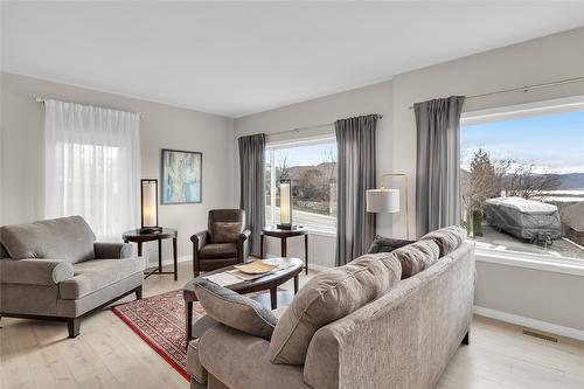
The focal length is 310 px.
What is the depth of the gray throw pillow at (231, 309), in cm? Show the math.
Edge pixels: (194, 291), (276, 324)
Physical size: about 39.8 cm
Apparent size = sqrt((276 - 194)^2 + (324 - 291)^2) = 88 px
Depth = focal length * physical size / apparent size = 310 * 39.8 / 88 = 140.2 cm
